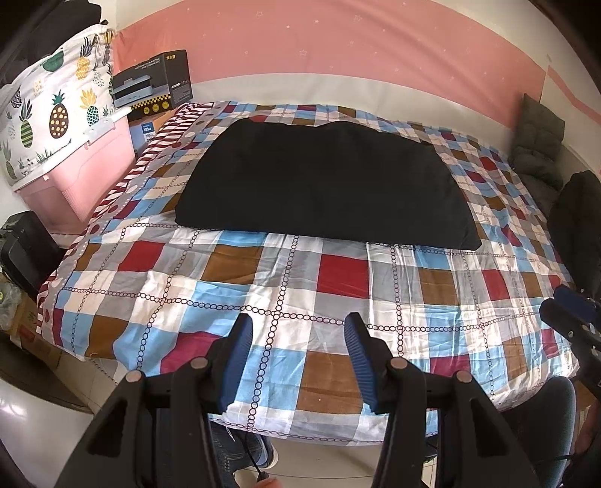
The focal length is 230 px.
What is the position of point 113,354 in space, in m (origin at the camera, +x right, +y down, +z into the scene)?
(-0.243, 0.127, 0.213)

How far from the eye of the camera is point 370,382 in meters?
0.073

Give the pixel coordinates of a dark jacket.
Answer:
[579, 225]

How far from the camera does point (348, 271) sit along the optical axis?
0.328 m

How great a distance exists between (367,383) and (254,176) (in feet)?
1.107

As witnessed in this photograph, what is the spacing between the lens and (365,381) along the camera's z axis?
78 mm

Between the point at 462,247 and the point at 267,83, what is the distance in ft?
2.923

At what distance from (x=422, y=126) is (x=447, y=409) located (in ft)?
3.458

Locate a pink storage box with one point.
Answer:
(75,180)

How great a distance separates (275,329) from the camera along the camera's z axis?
0.262 metres

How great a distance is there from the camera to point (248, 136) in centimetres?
42.8

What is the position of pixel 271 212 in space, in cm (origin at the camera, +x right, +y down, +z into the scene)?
(-3.9, -6.8, 33.6)

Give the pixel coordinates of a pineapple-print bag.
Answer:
[53, 109]

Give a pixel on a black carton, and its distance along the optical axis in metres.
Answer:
[158,90], 0.599 metres

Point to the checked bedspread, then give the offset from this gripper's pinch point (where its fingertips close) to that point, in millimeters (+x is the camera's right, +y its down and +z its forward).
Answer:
[308, 293], offset (15, 10, 168)

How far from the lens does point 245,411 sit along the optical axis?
0.205 m

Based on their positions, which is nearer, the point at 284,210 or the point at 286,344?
the point at 286,344

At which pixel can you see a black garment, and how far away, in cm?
(323,184), 34.1 cm

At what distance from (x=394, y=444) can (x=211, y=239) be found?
0.353m

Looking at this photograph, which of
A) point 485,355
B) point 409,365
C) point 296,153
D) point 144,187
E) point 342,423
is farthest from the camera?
point 144,187

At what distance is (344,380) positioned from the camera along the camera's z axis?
22.7 cm

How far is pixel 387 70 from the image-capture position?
622 mm

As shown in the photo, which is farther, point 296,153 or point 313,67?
point 313,67
